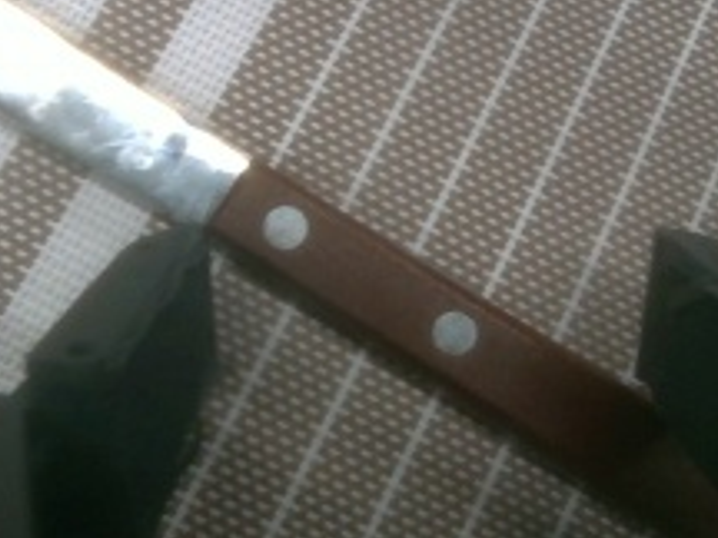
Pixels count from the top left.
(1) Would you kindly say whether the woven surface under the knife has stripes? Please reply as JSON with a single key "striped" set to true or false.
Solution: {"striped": true}
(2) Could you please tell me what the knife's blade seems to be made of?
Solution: Shiny metal, likely steel
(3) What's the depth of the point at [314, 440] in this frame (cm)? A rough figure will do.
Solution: 11
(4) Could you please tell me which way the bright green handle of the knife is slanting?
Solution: The handle is brown, not green; it slants down to the right.
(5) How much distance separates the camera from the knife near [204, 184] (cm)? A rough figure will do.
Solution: 11
